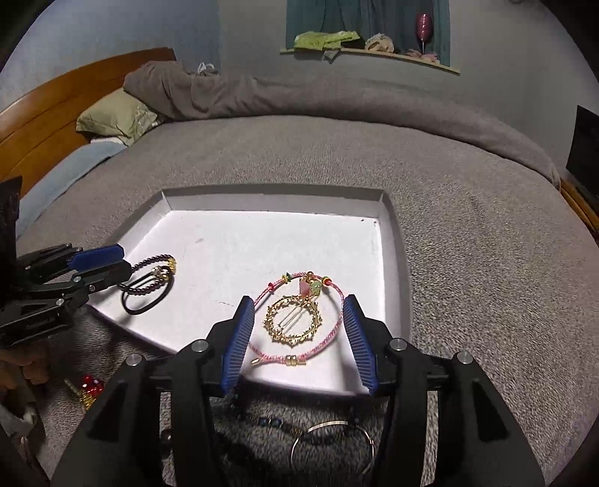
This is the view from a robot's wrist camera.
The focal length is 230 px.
Compared with pixel (421, 395), is pixel (374, 155) farther from the camera?
yes
From where this photo was taken, how far away is pixel (395, 60)?
1.370 meters
what depth is pixel (451, 221) at
0.239 meters
Where along the depth axis is pixel (333, 364), counting from the camera?
0.133 meters
